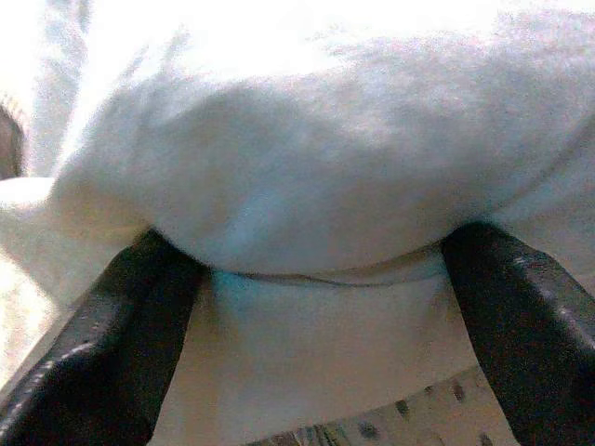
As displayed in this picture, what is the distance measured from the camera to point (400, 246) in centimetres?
8.4

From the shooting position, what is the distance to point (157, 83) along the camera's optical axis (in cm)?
6.4

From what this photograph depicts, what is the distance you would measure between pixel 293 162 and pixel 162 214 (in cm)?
2.7

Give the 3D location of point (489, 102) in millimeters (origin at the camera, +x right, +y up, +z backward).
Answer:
(35, 21, -69)

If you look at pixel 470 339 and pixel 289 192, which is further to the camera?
pixel 470 339

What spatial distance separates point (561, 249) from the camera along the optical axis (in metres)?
0.095

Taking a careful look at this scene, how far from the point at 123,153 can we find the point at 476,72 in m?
0.064

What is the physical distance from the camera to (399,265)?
9.1cm

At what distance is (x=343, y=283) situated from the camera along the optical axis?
0.296 feet

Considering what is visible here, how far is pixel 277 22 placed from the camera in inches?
2.60

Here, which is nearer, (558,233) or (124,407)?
(124,407)

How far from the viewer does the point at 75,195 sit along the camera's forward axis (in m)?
0.073

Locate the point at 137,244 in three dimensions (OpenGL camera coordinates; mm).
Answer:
(-32, -5, -76)

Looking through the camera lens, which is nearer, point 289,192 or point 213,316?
point 289,192

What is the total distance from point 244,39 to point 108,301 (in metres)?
0.049

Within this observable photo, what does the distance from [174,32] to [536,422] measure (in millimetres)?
91

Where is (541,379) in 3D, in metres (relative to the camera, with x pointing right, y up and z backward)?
(0.040, -0.026, -0.063)

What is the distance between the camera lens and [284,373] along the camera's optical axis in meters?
0.098

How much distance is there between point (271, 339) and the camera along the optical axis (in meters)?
0.094

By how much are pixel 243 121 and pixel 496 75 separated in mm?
47

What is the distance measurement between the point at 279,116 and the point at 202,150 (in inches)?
0.56
